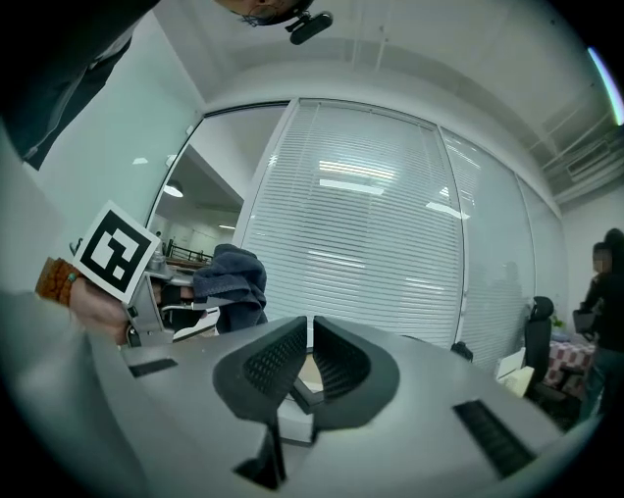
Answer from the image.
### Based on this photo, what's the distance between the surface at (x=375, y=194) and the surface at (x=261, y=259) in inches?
Looks like 23.9 inches.

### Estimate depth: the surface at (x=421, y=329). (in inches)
20.2 inches.

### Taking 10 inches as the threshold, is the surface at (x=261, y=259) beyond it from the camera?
Yes

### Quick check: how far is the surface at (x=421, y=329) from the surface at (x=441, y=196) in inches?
26.9 inches or so.

